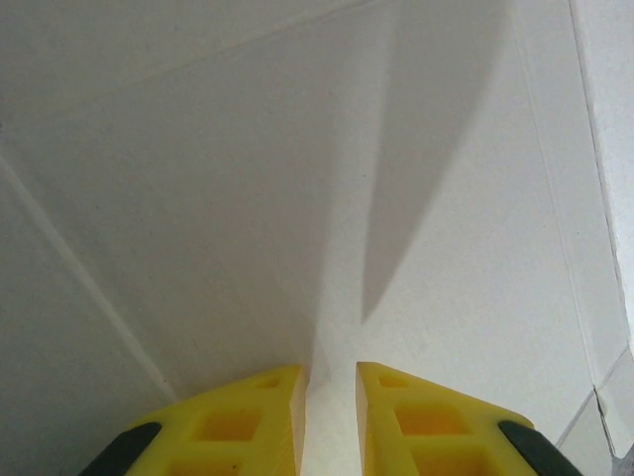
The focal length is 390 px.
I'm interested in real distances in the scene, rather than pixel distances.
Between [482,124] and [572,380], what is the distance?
4.91 inches

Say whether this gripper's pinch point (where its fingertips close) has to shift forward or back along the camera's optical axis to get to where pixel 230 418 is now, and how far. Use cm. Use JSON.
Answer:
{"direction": "back", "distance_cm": 2.2}

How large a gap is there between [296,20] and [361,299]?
0.07 m

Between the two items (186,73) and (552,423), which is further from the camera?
(552,423)

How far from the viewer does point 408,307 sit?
0.11 meters

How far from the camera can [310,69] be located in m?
0.09

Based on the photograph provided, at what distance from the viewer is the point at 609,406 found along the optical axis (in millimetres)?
196

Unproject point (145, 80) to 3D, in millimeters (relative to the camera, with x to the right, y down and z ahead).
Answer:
(-33, -29, 72)

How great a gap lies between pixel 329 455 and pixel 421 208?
7.2cm

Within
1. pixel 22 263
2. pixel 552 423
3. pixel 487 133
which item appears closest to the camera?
pixel 22 263

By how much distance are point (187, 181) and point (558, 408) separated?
17.8cm

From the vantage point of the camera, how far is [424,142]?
11.2 cm

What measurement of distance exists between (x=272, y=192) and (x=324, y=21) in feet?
0.14

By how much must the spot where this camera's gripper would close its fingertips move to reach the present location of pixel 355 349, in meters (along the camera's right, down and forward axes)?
(0.008, -0.005, 0.011)

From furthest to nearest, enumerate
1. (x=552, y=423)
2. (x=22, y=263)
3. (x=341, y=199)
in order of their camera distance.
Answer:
1. (x=552, y=423)
2. (x=341, y=199)
3. (x=22, y=263)

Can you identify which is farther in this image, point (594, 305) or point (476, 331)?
point (594, 305)

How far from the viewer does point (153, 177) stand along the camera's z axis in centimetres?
7.4

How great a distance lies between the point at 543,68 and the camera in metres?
0.14

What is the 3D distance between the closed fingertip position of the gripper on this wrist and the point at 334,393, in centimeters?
1.0

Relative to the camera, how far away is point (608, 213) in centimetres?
17.7

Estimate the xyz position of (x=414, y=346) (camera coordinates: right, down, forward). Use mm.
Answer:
(28, 32, 116)

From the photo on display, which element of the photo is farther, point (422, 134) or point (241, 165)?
point (422, 134)

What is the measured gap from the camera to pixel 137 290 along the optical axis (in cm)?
7.4

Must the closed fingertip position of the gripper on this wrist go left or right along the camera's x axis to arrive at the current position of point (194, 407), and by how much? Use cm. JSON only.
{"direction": "left", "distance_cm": 2.4}

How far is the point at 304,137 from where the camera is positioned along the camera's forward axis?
3.59 inches

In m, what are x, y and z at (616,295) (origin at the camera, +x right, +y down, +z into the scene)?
(0.141, 0.027, 0.184)

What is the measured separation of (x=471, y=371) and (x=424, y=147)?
78 millimetres
